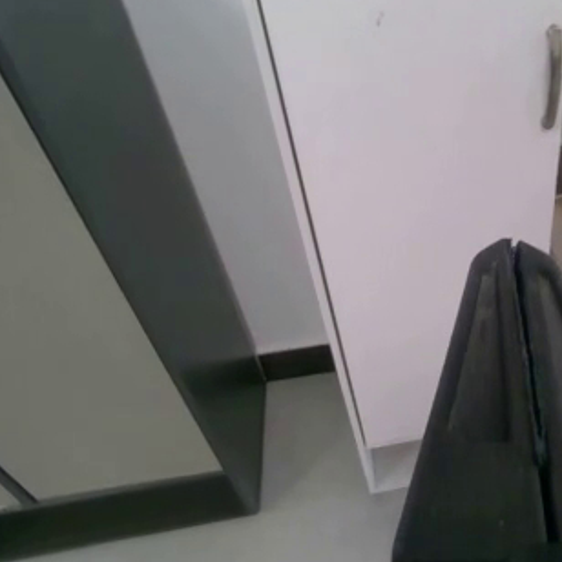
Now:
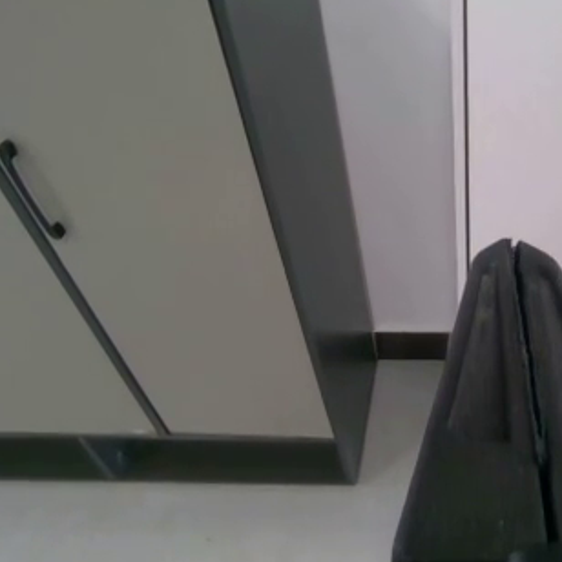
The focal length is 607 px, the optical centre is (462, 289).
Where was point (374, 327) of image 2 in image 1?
[256, 350]
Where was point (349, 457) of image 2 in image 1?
[245, 486]
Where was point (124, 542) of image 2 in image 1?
out of view
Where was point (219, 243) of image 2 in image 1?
[49, 288]
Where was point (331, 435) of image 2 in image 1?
[218, 467]
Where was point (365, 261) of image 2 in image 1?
[234, 285]
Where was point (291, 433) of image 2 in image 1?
[175, 474]
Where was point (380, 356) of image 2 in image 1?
[268, 378]
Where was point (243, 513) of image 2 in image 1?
out of view
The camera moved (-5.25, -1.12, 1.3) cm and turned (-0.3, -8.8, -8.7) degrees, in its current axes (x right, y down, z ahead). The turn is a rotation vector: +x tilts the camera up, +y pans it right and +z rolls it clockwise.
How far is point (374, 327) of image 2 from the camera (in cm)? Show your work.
Same point in image 1: (256, 350)
Lens distortion: small
With the camera's turn undone = (256, 350) rotated by (0.3, 8.8, 8.7) degrees = (349, 321)
Parallax in x = 349 - 374 = -25 px
Pixels from centre = 349 - 462 = -113 px
Depth = (focal length * move right - pixels from centre * move ahead) / parallax = (607 * (-5.25) - (-113) * 1.3) / (-25) = (-3186.75 - (-146.9)) / (-25) = -3039.85 / (-25) = 121.6 cm
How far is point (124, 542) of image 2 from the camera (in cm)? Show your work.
Same point in image 1: out of view, so can't triangulate
Estimated depth ≈ 100.5 cm
